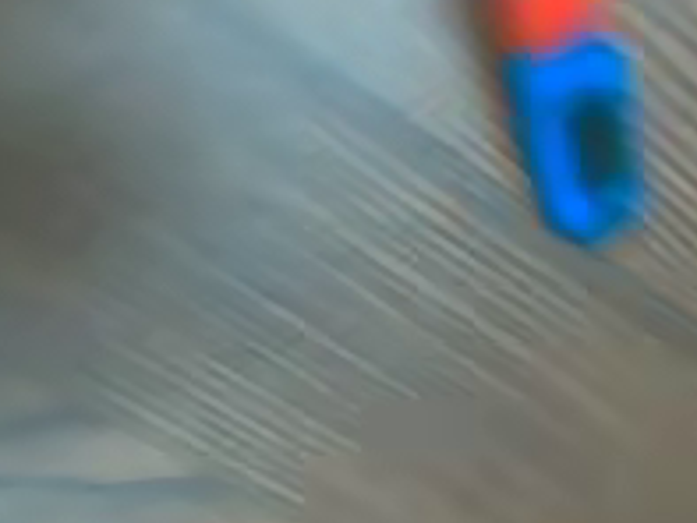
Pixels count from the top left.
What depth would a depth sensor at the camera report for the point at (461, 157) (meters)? Its depth is about 0.254 m.
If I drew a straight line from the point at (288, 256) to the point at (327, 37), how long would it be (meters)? Straight line: 0.048 m.
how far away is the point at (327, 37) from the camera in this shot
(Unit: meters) 0.239 m or so.
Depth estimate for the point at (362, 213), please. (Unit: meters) Its depth is about 0.251 m.
